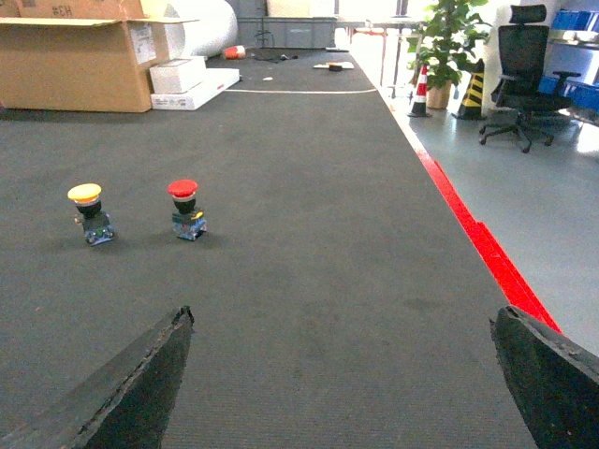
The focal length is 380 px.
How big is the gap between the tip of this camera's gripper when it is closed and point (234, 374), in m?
0.27

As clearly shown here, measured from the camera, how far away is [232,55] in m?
2.23

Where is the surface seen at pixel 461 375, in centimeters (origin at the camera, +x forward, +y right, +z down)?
(34.2, 14.1, 13.0)

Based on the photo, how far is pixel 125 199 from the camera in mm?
640

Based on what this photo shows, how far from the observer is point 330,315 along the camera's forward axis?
1.329ft

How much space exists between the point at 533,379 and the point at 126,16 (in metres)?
1.34

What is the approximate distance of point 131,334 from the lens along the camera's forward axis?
1.243ft

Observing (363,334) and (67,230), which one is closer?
(363,334)

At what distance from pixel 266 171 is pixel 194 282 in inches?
14.62

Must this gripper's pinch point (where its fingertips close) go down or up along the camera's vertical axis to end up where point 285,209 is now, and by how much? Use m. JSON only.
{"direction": "up", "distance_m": 0.062}

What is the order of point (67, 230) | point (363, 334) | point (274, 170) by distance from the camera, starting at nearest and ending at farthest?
point (363, 334), point (67, 230), point (274, 170)

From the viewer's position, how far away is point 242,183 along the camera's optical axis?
71.3 centimetres

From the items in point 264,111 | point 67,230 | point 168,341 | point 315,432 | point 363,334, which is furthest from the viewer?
point 264,111

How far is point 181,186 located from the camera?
0.50m

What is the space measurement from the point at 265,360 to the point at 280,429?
68mm

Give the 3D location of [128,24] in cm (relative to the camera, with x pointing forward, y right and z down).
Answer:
(103.1, -48.9, -57.3)

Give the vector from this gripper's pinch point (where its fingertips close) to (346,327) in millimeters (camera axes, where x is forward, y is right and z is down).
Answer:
(289, 32, 76)

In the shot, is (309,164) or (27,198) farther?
(309,164)

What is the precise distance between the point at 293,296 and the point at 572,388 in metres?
0.37

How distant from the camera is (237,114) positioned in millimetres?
1139

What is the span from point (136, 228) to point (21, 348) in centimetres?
22.7

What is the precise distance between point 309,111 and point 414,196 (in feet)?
2.00

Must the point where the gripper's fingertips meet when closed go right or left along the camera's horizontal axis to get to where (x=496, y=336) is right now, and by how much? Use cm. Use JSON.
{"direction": "right", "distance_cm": 4.2}

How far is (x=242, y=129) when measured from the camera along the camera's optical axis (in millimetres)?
1008

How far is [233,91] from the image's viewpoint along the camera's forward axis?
143.1cm

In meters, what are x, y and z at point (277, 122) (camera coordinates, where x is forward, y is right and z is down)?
(1.072, -0.083, -0.315)
